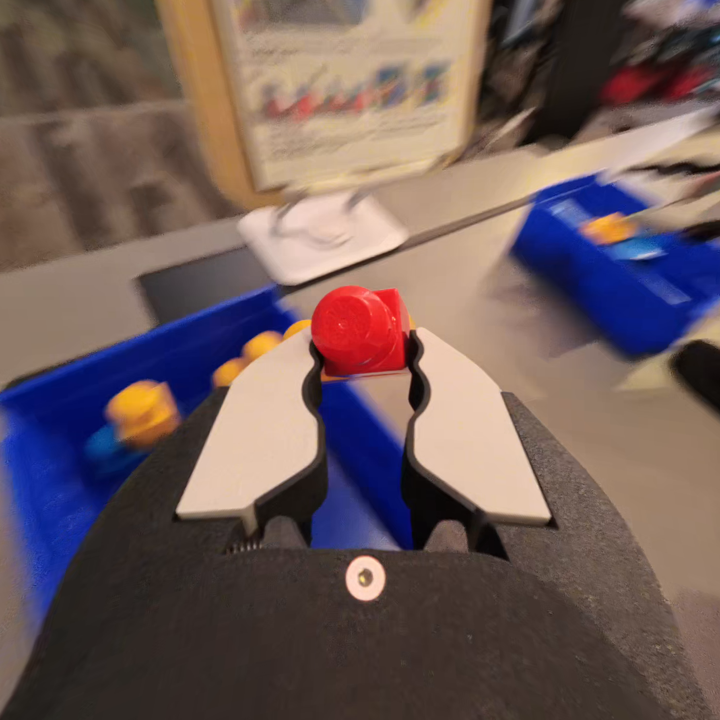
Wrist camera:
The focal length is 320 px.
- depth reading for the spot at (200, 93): 0.3 m
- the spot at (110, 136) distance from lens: 1.8 m
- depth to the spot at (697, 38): 3.2 m
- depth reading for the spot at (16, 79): 2.1 m
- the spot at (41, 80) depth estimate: 2.1 m
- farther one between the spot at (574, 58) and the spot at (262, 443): the spot at (574, 58)
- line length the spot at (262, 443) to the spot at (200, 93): 0.3 m
